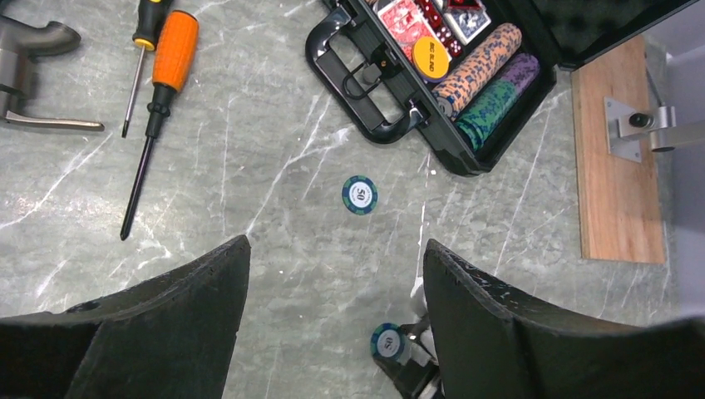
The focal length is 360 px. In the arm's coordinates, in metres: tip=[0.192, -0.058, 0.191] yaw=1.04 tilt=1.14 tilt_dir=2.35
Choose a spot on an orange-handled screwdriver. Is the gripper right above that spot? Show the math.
Orange-handled screwdriver: pixel (179, 32)
Where the gripper would land: (242, 255)
Error right in the image ≈ -0.067 m
Error up in the image ≈ 0.173 m
Image right, in the arm's axes = (cos(yaw), sin(yaw)) = (cos(1.04), sin(1.04)) = (0.506, 0.862)
Image up, in the arm's axes = (-sin(yaw), cos(yaw)) = (-0.862, 0.506)
Move = error right · image right + error up · image up = -0.067 · (0.506, 0.862) + 0.173 · (-0.862, 0.506) = (-0.183, 0.030) m
Target = tip + move = (0.192, -0.058) + (-0.183, 0.030) = (0.009, -0.028) m
Length of the move = √((-0.183)² + 0.030²) = 0.185 m
Lined up (within 0.02 m)? 0.185 ≥ 0.02, so no
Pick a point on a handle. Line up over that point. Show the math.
Handle: pixel (382, 132)
Where the gripper would land: (242, 255)
Error right in the image ≈ 0.126 m
Error up in the image ≈ 0.126 m
Image right, in the arm's axes = (cos(yaw), sin(yaw)) = (cos(1.04), sin(1.04)) = (0.506, 0.862)
Image up, in the arm's axes = (-sin(yaw), cos(yaw)) = (-0.862, 0.506)
Move = error right · image right + error up · image up = 0.126 · (0.506, 0.862) + 0.126 · (-0.862, 0.506) = (-0.045, 0.172) m
Target = tip + move = (0.192, -0.058) + (-0.045, 0.172) = (0.147, 0.114) m
Length of the move = √((-0.045)² + 0.172²) = 0.178 m
Lined up before the move (within 0.02 m)? 0.178 ≥ 0.02, so no
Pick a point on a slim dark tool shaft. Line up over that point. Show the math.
Slim dark tool shaft: pixel (150, 139)
Where the gripper would land: (242, 255)
Error right in the image ≈ -0.079 m
Error up in the image ≈ 0.088 m
Image right, in the arm's axes = (cos(yaw), sin(yaw)) = (cos(1.04), sin(1.04)) = (0.506, 0.862)
Image up, in the arm's axes = (-sin(yaw), cos(yaw)) = (-0.862, 0.506)
Move = error right · image right + error up · image up = -0.079 · (0.506, 0.862) + 0.088 · (-0.862, 0.506) = (-0.116, -0.024) m
Target = tip + move = (0.192, -0.058) + (-0.116, -0.024) = (0.076, -0.082) m
Length of the move = √((-0.116)² + (-0.024)²) = 0.118 m
Lined up before the move (within 0.02 m)? 0.118 ≥ 0.02, so no
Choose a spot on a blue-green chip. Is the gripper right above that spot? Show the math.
Blue-green chip: pixel (361, 194)
Where the gripper would land: (242, 255)
Error right in the image ≈ 0.113 m
Error up in the image ≈ 0.063 m
Image right, in the arm's axes = (cos(yaw), sin(yaw)) = (cos(1.04), sin(1.04)) = (0.506, 0.862)
Image up, in the arm's axes = (-sin(yaw), cos(yaw)) = (-0.862, 0.506)
Move = error right · image right + error up · image up = 0.113 · (0.506, 0.862) + 0.063 · (-0.862, 0.506) = (0.003, 0.129) m
Target = tip + move = (0.192, -0.058) + (0.003, 0.129) = (0.195, 0.071) m
Length of the move = √(0.003² + 0.129²) = 0.129 m
Lined up (within 0.02 m)? 0.129 ≥ 0.02, so no
